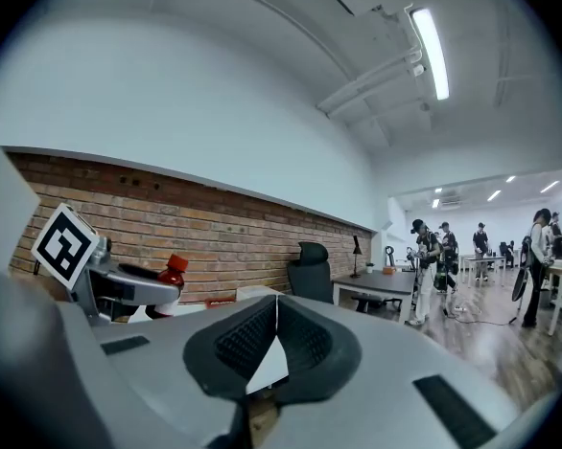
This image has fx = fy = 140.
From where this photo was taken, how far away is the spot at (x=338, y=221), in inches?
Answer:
About 64.9 inches.
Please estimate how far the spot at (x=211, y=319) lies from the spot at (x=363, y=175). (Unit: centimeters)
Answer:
About 259.0 centimeters.
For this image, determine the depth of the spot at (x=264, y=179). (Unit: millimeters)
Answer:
About 874 millimeters.
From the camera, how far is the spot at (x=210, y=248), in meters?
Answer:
About 0.766 meters.
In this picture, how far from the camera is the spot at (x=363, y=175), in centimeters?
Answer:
About 209.3 centimeters.
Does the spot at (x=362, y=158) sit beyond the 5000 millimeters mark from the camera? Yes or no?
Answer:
No.
